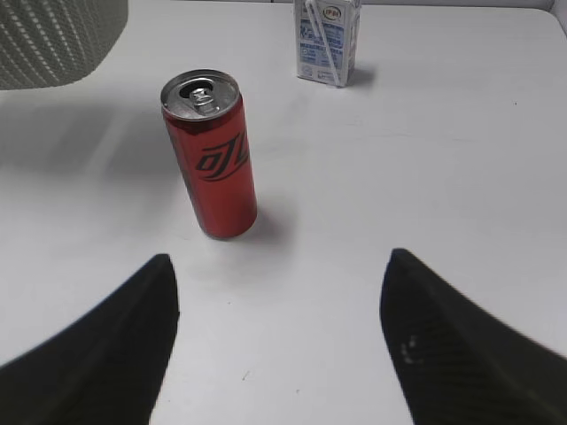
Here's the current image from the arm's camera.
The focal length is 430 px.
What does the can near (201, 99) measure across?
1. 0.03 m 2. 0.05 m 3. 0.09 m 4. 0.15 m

2.

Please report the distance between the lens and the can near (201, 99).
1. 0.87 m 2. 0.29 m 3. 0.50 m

2.

